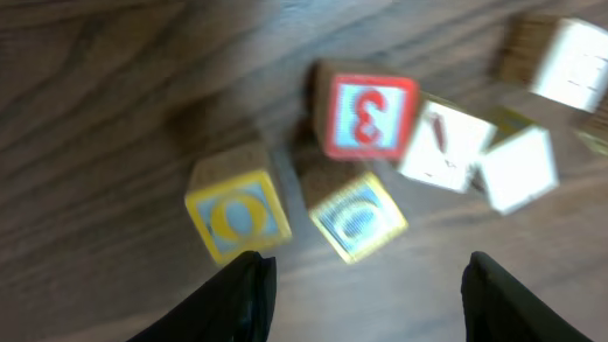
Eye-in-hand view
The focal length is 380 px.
For a 0.51in opening, is the yellow-faced cube at (353, 209) narrow enough?
a. No
b. Yes
Answer:
a
From the camera, how far is the yellow-faced cube at (353, 209)?
a. 5.6in
b. 1.8in
c. 3.8in
d. 2.6in
Answer:
a
